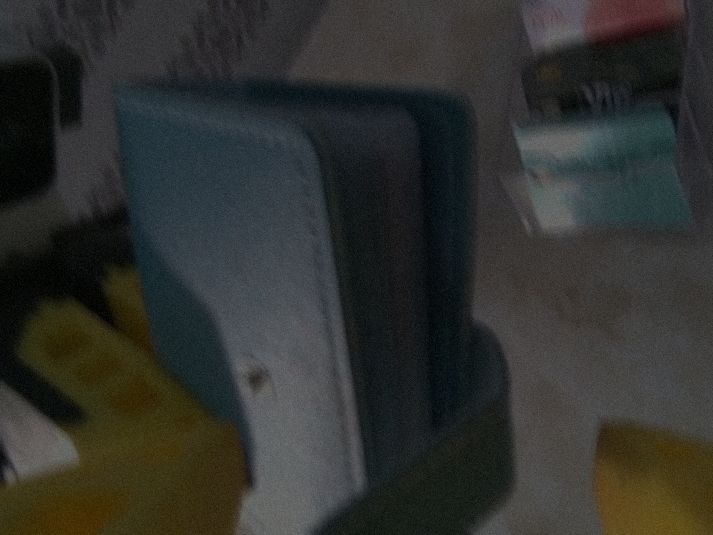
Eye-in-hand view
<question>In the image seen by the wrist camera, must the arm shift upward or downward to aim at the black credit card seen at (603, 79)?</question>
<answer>up</answer>
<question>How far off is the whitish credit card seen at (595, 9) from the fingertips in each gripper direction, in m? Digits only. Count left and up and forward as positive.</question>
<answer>(-0.092, 0.044, 0.248)</answer>
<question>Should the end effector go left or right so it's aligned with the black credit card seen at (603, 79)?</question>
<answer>right</answer>
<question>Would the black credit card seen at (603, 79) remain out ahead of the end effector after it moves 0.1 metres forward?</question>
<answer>yes</answer>
